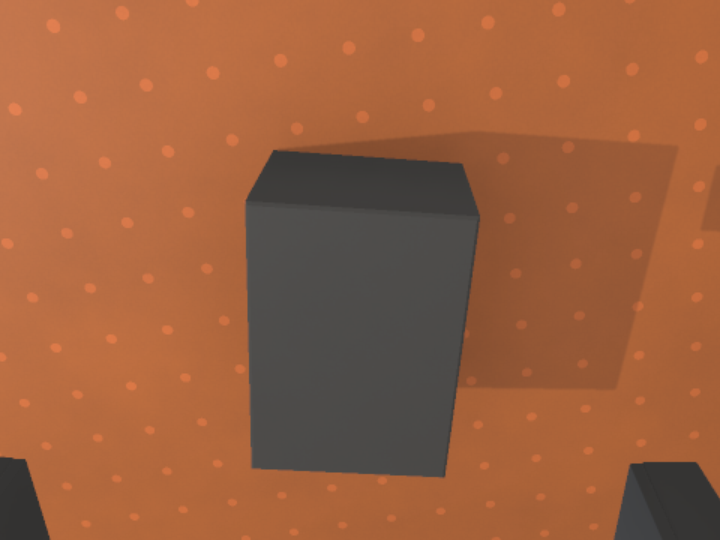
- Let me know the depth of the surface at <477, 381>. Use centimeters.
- 23.1 cm
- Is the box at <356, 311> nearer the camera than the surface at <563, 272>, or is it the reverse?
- the box at <356, 311>
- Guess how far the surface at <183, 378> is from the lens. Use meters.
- 0.234 m
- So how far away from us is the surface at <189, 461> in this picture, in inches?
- 9.8 in
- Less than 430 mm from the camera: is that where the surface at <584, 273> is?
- yep
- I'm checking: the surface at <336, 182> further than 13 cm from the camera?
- yep
